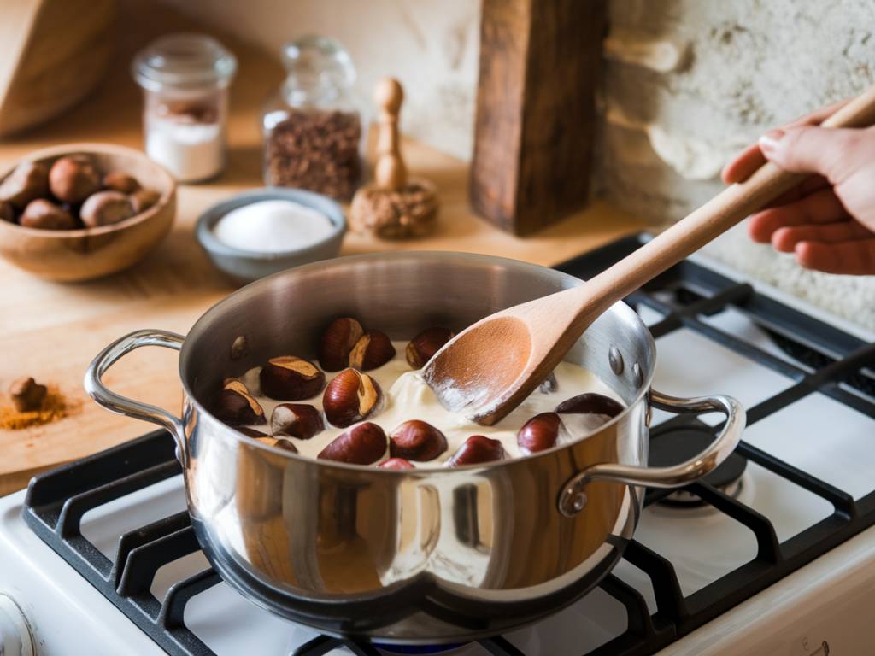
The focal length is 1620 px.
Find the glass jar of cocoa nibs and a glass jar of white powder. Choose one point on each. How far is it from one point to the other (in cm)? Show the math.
Glass jar of cocoa nibs: at (314, 121), depth ≈ 120.6 cm
Glass jar of white powder: at (184, 102), depth ≈ 122.9 cm
Difference in the image plane ≈ 10.2 cm
Depth difference = 122.9 - 120.6 = 2.3 cm
Total distance = √(difference in the image plane² + depth difference²) = √(10.2² + 2.3²) = 10.5 cm
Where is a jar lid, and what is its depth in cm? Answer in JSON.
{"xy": [184, 63], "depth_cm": 126.1}
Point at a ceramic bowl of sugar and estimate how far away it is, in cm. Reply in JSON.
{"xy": [270, 231], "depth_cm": 109.4}
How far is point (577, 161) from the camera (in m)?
1.180
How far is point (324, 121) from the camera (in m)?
1.206
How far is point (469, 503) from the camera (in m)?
0.753
